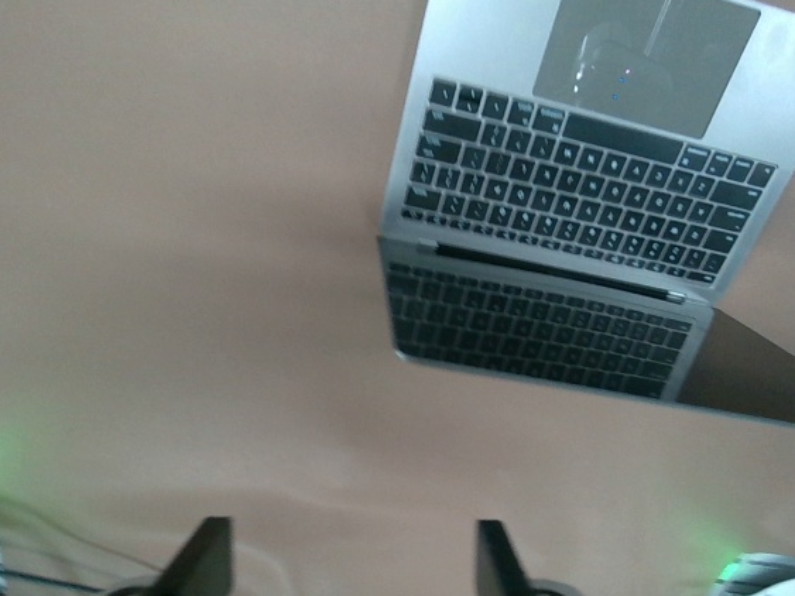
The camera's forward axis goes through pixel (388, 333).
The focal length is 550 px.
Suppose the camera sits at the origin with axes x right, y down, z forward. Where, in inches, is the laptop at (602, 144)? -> (6.1, -5.4, 15.6)
